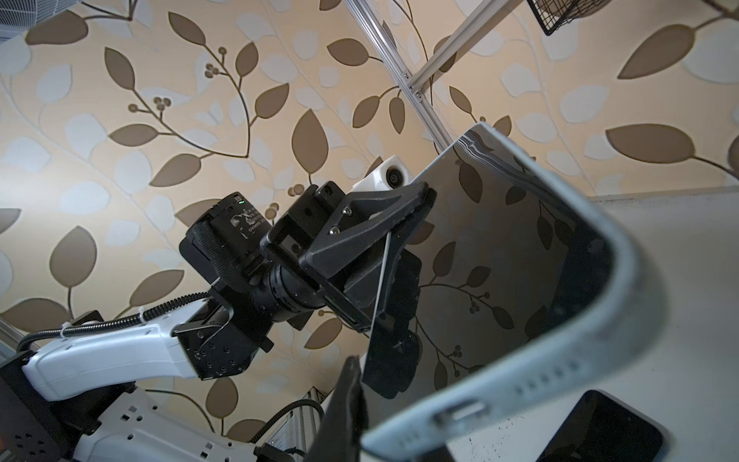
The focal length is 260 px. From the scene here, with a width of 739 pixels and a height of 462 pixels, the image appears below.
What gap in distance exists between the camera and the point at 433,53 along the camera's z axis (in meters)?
0.626

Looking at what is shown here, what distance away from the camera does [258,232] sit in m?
0.249

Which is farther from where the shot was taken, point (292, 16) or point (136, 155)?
point (292, 16)

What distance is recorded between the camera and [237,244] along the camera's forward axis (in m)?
0.235

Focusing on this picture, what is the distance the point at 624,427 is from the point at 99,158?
0.915m

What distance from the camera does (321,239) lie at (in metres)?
0.180

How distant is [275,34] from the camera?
0.635m

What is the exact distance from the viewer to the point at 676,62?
355 mm

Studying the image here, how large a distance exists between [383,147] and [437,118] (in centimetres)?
17.8

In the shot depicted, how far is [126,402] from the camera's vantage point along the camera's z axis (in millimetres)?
325

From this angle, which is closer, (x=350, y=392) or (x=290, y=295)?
(x=350, y=392)

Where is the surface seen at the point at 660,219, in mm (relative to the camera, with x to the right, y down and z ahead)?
(444, -10, 403)

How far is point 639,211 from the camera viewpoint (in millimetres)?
438

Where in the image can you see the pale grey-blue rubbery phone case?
[560, 383]

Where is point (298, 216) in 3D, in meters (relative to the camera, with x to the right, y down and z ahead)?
(-0.060, -0.007, 0.202)

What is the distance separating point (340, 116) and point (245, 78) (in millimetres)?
236

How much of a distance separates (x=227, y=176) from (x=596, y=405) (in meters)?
0.739

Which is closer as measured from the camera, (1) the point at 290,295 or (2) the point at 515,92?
(1) the point at 290,295
